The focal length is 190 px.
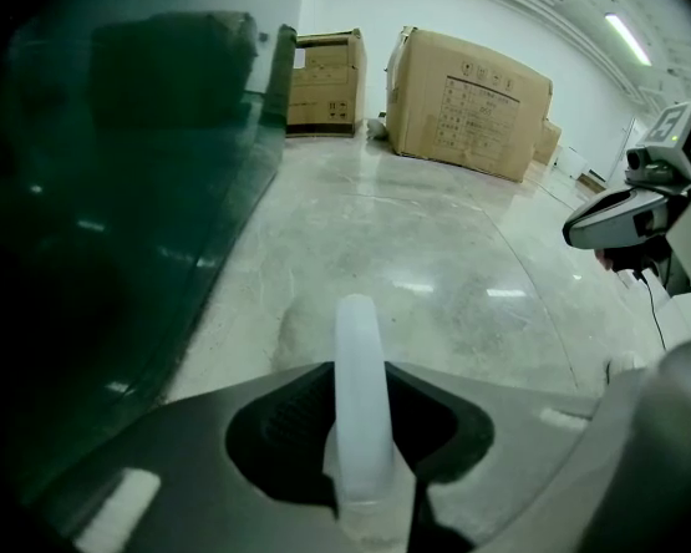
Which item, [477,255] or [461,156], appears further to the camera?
[461,156]

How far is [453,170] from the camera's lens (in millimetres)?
536

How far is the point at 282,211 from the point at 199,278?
0.19 metres

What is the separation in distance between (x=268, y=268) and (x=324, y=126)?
37.50 inches

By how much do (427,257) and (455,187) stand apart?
0.33 m

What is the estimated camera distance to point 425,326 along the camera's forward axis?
174mm

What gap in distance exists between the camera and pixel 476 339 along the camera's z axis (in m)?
0.16

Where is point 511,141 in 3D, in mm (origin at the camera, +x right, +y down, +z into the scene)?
(589, -488, 445)

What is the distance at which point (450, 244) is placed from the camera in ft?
0.85

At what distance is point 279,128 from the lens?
0.37 m

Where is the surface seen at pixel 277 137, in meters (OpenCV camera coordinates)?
(-0.161, -0.317, 0.364)

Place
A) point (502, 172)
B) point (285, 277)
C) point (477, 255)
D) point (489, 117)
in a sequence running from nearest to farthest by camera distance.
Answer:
point (285, 277) < point (477, 255) < point (489, 117) < point (502, 172)

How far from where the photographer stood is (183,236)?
0.452ft

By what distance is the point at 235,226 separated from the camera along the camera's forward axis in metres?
0.25

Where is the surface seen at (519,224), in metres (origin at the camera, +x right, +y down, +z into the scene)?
(0.391, -0.116, 0.321)

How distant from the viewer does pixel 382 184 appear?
39.9 centimetres

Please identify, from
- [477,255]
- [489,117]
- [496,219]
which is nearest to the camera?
[477,255]

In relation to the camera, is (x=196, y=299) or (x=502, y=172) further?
(x=502, y=172)

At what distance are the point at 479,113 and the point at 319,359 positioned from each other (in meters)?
0.81

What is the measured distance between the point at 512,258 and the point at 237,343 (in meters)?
0.39

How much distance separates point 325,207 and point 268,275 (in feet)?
0.56

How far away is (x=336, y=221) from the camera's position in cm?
29.4

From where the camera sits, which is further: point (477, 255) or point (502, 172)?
point (502, 172)
